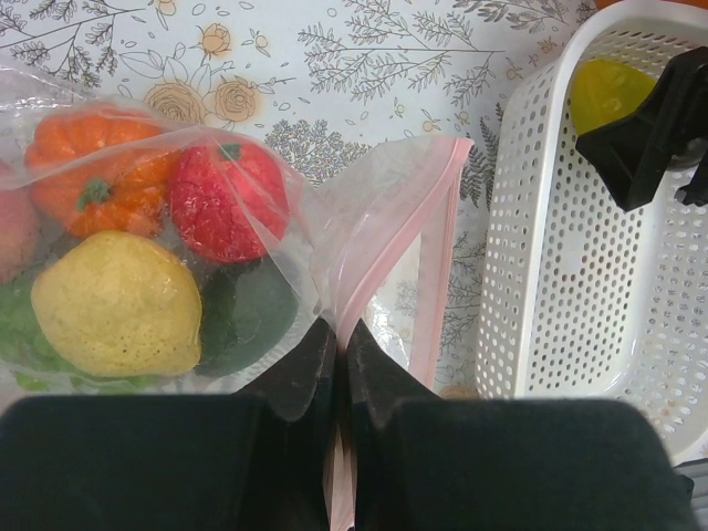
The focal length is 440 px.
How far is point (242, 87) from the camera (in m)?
0.292
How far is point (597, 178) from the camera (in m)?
0.395
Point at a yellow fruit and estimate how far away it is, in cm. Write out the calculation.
Position in the image: (116, 306)
Opposite edges: (116, 231), (116, 376)
Size in the image = 376 - 231 = 145 px
Physical size ≈ 7.8 cm
Distance = focal length × physical size / size in the image = 440 × 7.8 / 145 = 23.7 cm
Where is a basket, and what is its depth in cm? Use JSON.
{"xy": [595, 287], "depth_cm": 41.6}
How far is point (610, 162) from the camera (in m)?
0.305
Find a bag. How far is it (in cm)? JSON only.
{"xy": [170, 257], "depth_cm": 23.8}
